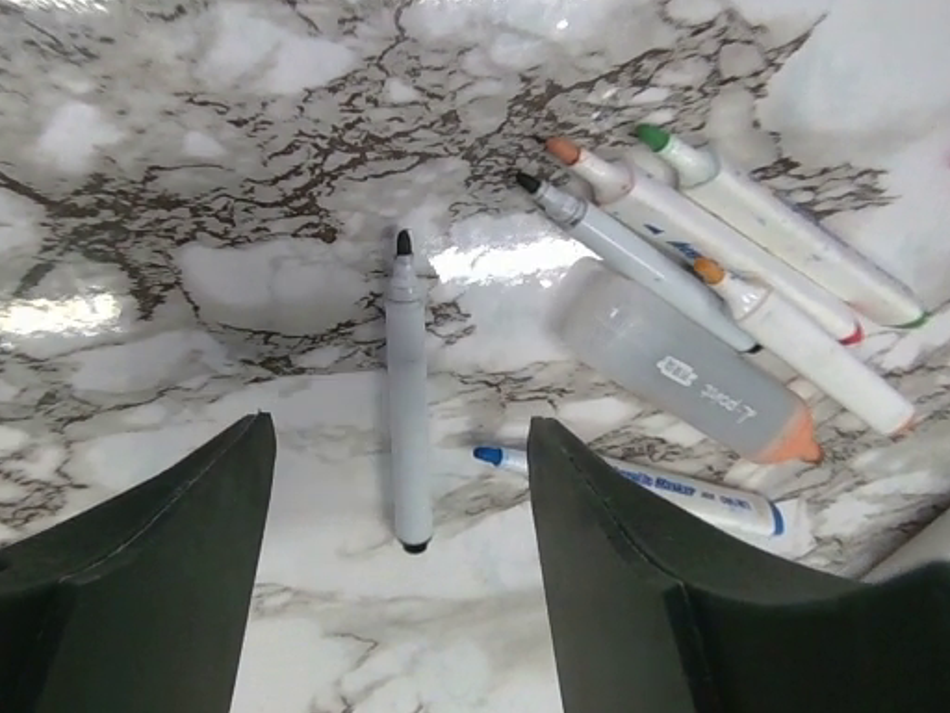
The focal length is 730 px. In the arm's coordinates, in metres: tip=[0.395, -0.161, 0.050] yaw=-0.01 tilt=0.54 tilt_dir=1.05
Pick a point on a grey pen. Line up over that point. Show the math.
Grey pen: pixel (409, 350)
Where the gripper would land: (369, 369)
Offset right in the picture ≈ 0.009 m
Offset up in the picture ≈ 0.004 m
Picture right, in the arm's axes = (cos(yaw), sin(yaw)) = (cos(-0.01), sin(-0.01)) = (1.000, -0.010)
Picture up, in the arm's axes = (-sin(yaw), cos(yaw)) = (0.010, 1.000)
Move = offset right × picture right + offset up × picture up = 0.009 × (1.000, -0.010) + 0.004 × (0.010, 1.000) = (0.009, 0.004) m
Target = tip + move = (0.395, -0.161) + (0.009, 0.004) = (0.404, -0.157) m
Distance to move = √(0.009² + 0.004²) = 0.010 m
Lined up already (within 0.02 m)? 0.010 < 0.02, so yes
